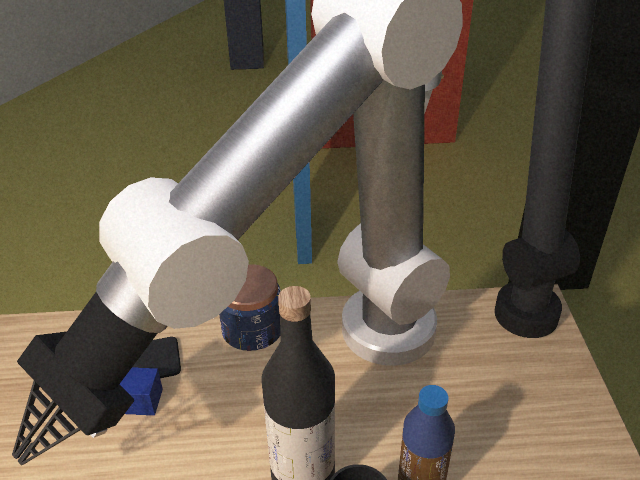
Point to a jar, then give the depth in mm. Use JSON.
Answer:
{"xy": [253, 312], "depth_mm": 945}

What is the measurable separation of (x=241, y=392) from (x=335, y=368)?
13.3 cm

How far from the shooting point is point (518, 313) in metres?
1.00

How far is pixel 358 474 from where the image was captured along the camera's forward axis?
75.4cm

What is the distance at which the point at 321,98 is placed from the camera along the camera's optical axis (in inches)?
25.83

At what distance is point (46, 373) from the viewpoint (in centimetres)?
68.2

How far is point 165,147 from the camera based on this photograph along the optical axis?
2817 mm

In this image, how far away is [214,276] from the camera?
64.9 centimetres

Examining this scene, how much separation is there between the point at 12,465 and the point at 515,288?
0.70 meters

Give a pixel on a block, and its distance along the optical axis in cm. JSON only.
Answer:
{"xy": [143, 390], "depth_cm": 88.9}

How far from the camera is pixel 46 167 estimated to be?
2.71 metres

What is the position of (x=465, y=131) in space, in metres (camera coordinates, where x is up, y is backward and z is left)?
(0.448, -2.885, -0.601)

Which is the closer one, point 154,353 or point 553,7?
point 553,7

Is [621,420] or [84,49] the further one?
[84,49]

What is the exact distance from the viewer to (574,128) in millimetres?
842

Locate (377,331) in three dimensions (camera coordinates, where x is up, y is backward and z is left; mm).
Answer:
(-127, -971, -80)

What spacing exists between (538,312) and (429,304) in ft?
0.58

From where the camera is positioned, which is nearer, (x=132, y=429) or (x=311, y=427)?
(x=311, y=427)

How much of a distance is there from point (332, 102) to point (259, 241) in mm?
1709
